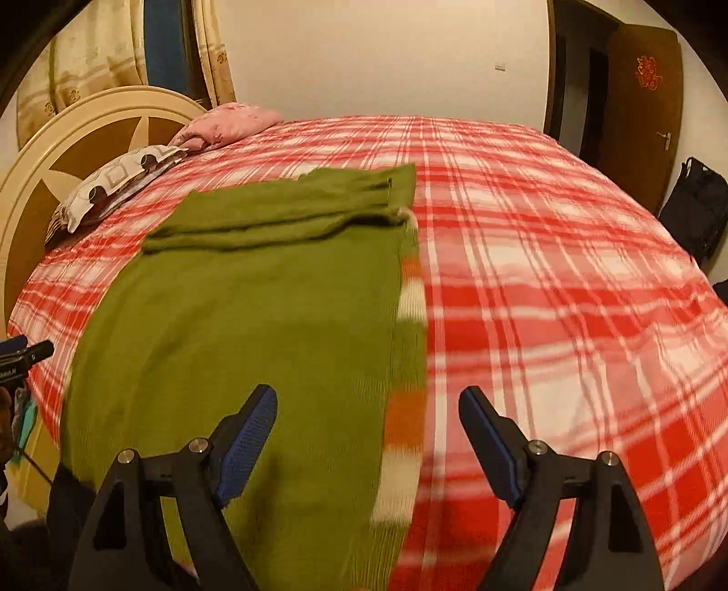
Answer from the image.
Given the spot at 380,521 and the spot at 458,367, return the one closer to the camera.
the spot at 380,521
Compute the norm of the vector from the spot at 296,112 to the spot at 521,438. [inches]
89.5 inches
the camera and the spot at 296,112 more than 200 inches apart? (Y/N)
N
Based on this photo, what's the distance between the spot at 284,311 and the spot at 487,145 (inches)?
28.4 inches
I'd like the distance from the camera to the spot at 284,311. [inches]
8.4 inches
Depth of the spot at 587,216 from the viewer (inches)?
13.0 inches
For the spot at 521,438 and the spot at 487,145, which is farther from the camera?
the spot at 487,145
